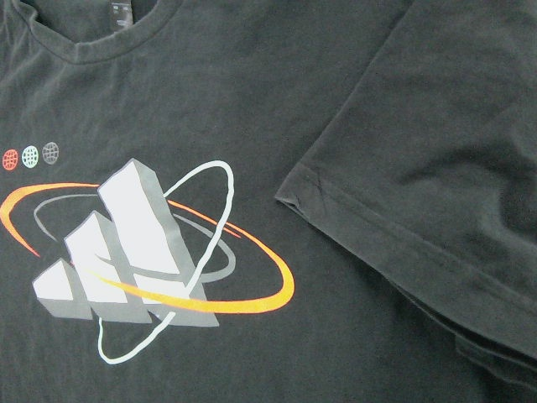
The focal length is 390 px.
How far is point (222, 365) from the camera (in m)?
0.239
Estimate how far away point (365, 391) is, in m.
0.206
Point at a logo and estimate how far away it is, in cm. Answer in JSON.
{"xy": [131, 269], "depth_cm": 27.1}
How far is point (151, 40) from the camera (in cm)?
26.8
